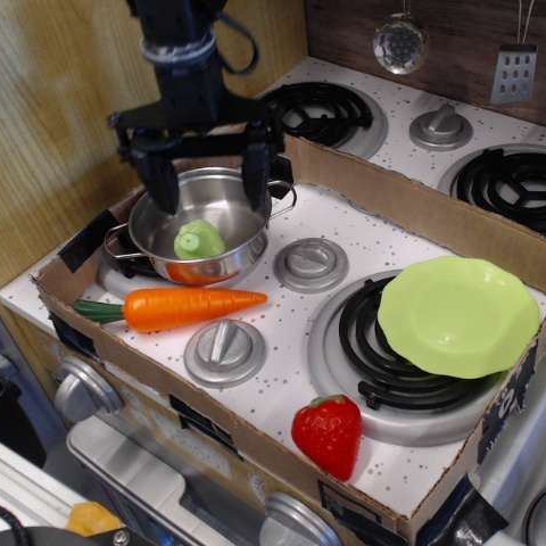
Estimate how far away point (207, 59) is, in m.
0.372
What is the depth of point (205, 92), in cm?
37.8
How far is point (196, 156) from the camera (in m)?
0.416
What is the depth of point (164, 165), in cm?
42.2
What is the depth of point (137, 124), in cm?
39.5
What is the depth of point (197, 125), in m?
0.391
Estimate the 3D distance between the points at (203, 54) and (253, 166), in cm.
7.5
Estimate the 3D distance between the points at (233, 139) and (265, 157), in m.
0.022
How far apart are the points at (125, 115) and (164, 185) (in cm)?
4.6
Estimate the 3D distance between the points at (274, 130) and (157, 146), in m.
0.070
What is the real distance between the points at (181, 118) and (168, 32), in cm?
5.1
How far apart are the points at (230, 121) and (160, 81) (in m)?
0.043
